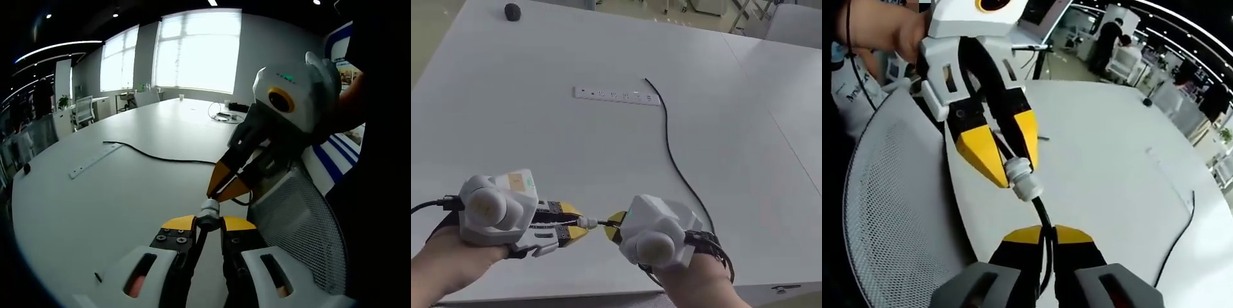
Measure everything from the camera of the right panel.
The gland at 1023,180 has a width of 2cm.
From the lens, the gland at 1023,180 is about 11cm away.
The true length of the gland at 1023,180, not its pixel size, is 3cm.
